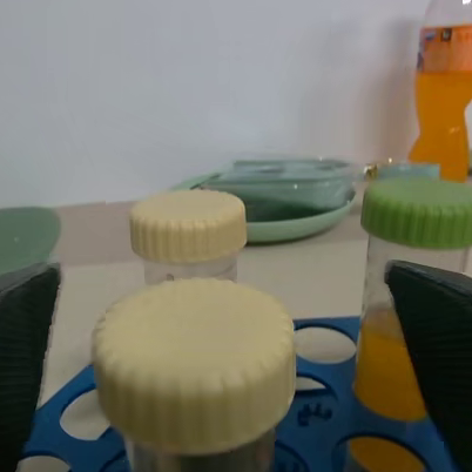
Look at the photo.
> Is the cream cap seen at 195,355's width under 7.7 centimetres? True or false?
true
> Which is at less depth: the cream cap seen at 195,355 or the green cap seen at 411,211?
the cream cap
